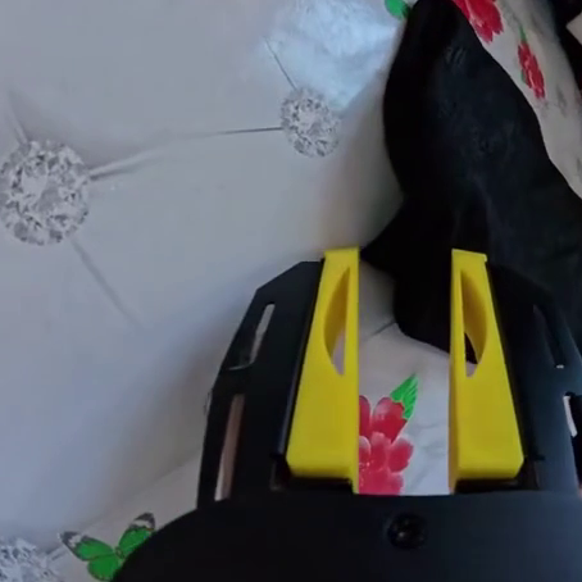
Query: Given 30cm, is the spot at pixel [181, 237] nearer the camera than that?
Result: Yes
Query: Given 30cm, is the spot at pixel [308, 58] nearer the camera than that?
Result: Yes
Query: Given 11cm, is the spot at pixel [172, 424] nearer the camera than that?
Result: No
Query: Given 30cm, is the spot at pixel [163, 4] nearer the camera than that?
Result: Yes
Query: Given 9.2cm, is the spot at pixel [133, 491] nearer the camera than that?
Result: No
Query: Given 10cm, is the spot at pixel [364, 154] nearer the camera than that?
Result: No
